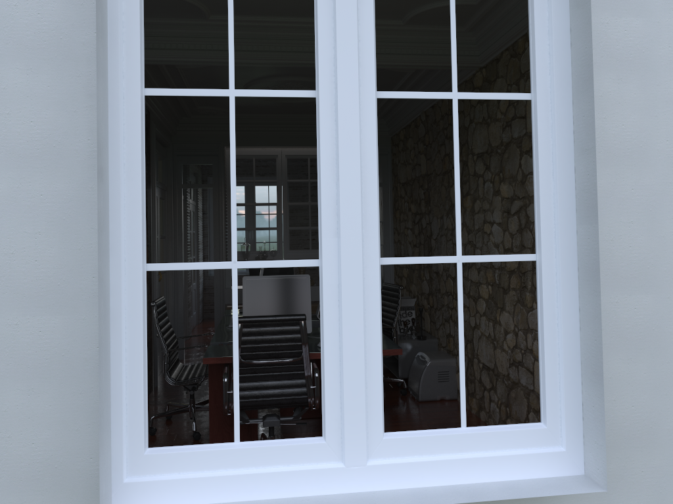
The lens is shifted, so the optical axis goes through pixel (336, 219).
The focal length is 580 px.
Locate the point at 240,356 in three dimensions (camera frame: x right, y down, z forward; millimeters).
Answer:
(-577, 828, 3510)

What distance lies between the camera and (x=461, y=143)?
503 centimetres

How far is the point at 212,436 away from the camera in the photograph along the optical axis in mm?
4062

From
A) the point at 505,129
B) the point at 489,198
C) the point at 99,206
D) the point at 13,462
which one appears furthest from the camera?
the point at 489,198

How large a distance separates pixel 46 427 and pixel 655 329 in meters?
2.11

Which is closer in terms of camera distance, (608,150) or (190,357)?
(608,150)

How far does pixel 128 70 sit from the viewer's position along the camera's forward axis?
70.4 inches

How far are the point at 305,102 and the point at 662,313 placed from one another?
480 cm

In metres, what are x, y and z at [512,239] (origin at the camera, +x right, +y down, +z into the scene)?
(1.22, 0.14, 4.04)

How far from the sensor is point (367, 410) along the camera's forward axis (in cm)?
185

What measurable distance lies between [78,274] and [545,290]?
5.01 ft

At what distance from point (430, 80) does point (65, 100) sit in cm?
417

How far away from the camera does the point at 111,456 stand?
1.73 metres

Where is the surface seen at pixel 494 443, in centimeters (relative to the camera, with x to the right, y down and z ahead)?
(52, 73, 190)

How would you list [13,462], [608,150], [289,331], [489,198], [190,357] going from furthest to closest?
[190,357]
[489,198]
[289,331]
[608,150]
[13,462]

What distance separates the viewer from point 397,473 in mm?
1841

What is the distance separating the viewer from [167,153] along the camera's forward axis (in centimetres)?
713

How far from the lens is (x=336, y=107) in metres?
1.86

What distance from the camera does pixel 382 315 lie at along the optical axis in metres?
5.58

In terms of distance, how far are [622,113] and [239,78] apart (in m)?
4.01

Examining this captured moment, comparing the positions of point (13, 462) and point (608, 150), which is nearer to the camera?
point (13, 462)

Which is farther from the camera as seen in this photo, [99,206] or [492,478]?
[492,478]

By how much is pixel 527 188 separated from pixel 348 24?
230 cm
